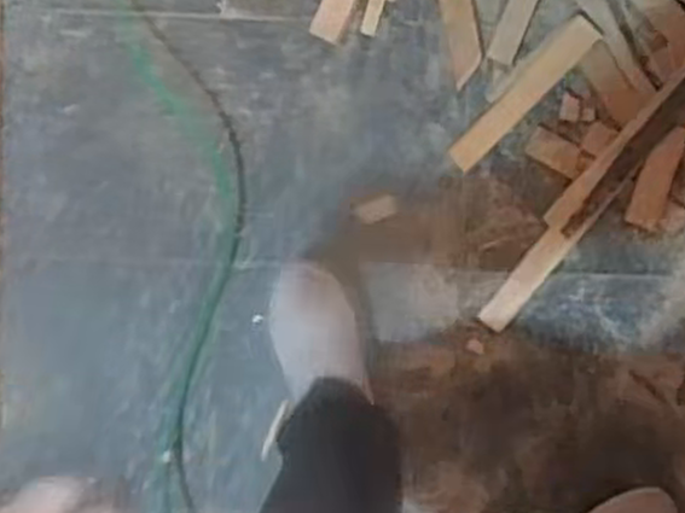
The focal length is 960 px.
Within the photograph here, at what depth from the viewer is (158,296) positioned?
1209 millimetres

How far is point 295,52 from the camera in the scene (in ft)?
3.782

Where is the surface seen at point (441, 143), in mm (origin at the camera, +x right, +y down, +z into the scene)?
(118, -135, 1122)

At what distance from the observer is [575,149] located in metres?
1.097

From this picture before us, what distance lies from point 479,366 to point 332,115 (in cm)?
34.7

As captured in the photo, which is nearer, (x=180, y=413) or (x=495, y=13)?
(x=495, y=13)

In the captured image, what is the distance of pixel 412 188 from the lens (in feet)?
3.721

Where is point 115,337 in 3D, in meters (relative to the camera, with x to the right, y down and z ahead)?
(-0.262, 0.091, 1.217)

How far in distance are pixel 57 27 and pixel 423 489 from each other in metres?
0.699

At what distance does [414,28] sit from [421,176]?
177 mm

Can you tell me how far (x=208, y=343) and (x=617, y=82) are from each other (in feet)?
1.901

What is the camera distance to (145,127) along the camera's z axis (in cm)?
119.2

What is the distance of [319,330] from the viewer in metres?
1.109

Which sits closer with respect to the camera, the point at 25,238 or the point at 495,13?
the point at 495,13

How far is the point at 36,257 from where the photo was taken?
121.7cm

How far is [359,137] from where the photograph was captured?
1.149 metres

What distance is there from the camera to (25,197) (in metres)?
1.215

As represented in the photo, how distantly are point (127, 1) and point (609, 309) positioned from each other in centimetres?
68.0

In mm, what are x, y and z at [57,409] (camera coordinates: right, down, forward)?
(-328, 176, 1235)

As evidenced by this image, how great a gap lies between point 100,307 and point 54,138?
0.684ft
